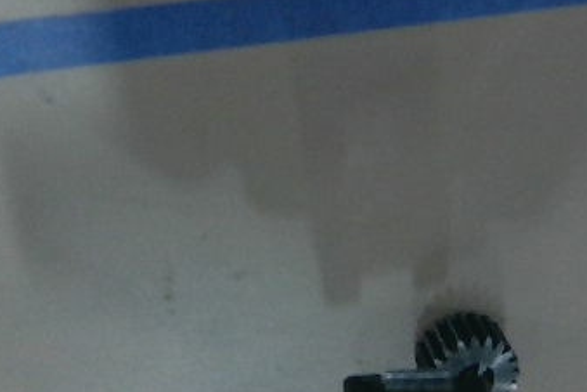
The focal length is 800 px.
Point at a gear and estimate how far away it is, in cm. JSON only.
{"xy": [461, 342], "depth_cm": 17.9}
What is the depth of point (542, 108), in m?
0.168
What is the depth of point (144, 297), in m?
0.166
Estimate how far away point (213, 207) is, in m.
0.162
